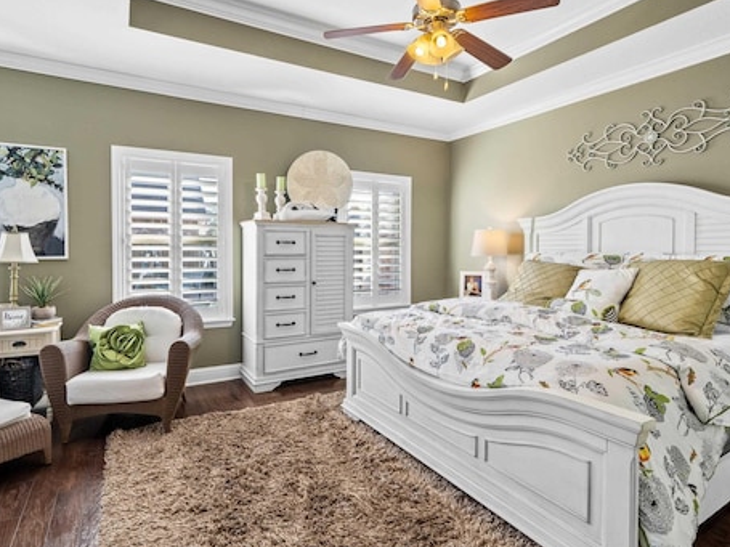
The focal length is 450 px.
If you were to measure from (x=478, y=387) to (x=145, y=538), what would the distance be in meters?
1.60

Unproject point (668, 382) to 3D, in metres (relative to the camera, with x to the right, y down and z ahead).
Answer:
(1.19, 0.42, 1.82)

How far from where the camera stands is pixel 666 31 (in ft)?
9.54

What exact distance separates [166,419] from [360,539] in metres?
1.64

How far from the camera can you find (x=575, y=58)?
10.9 feet

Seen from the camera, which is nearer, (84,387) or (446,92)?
(84,387)

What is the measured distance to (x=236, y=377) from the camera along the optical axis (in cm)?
422

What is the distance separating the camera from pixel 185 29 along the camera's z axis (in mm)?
2953

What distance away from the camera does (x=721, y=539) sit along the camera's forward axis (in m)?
2.05

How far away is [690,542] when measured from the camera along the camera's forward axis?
5.36 ft

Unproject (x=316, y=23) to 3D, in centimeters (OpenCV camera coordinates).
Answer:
(-38, -196, 336)

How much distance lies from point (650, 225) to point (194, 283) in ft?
12.3

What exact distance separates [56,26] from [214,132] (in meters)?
1.42

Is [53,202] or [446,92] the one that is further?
[446,92]

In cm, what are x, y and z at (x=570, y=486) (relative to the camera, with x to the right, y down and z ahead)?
(79, 81, 179)

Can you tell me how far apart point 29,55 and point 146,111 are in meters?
0.86

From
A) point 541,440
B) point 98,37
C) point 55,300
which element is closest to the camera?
point 541,440

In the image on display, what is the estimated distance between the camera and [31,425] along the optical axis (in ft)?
8.10

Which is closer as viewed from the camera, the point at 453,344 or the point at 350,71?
the point at 453,344

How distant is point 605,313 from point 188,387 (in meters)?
3.33

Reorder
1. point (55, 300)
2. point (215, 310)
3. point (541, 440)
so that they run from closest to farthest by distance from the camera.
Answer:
point (541, 440) → point (55, 300) → point (215, 310)

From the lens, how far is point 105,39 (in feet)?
9.71

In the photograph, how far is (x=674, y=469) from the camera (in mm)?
1677
